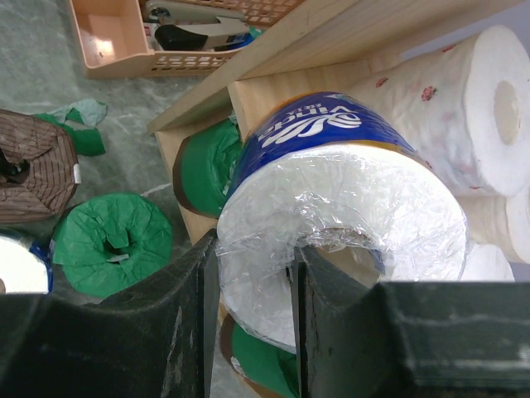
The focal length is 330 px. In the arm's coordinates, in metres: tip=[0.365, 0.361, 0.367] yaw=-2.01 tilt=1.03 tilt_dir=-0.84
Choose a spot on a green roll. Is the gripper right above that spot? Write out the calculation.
Green roll: at (113, 240)
Where the gripper would land: (145, 215)
Gap right in the image ≈ -0.032 m
Gap up in the image ≈ -0.026 m
Image right, in the arm's axes = (cos(yaw), sin(yaw)) = (cos(-2.01), sin(-2.01)) = (-0.425, -0.905)
Image up, in the arm's axes = (-sin(yaw), cos(yaw)) = (0.905, -0.425)
Move = gap right × image right + gap up × image up = -0.032 × (-0.425, -0.905) + (-0.026) × (0.905, -0.425) = (-0.010, 0.040) m
New position = tip + move = (0.365, 0.361) + (-0.010, 0.040) = (0.355, 0.401) m
Length of the move = √((-0.010)² + 0.040²) = 0.041 m
Lined up (within 0.02 m)? 0.041 ≥ 0.02, so no
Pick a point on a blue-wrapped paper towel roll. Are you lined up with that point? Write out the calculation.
Blue-wrapped paper towel roll: at (328, 178)
Where the gripper would land: (145, 215)
Gap right in the image ≈ 0.001 m
Gap up in the image ≈ 0.023 m
Image right, in the arm's axes = (cos(yaw), sin(yaw)) = (cos(-2.01), sin(-2.01)) = (-0.425, -0.905)
Image up, in the arm's axes = (-sin(yaw), cos(yaw)) = (0.905, -0.425)
Move = gap right × image right + gap up × image up = 0.001 × (-0.425, -0.905) + 0.023 × (0.905, -0.425) = (0.020, -0.011) m
New position = tip + move = (0.365, 0.361) + (0.020, -0.011) = (0.385, 0.350) m
Length of the move = √(0.020² + (-0.011)²) = 0.023 m
Lined up (within 0.02 m)? 0.023 ≥ 0.02, so no
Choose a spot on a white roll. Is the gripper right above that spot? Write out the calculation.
White roll: at (457, 99)
Where the gripper would land: (145, 215)
Gap right in the image ≈ 0.112 m
Gap up in the image ≈ 0.075 m
Image right, in the arm's axes = (cos(yaw), sin(yaw)) = (cos(-2.01), sin(-2.01)) = (-0.425, -0.905)
Image up, in the arm's axes = (-sin(yaw), cos(yaw)) = (0.905, -0.425)
Move = gap right × image right + gap up × image up = 0.112 × (-0.425, -0.905) + 0.075 × (0.905, -0.425) = (0.020, -0.133) m
New position = tip + move = (0.365, 0.361) + (0.020, -0.133) = (0.385, 0.228) m
Length of the move = √(0.020² + (-0.133)²) = 0.134 m
Lined up (within 0.02 m)? 0.134 ≥ 0.02, so no
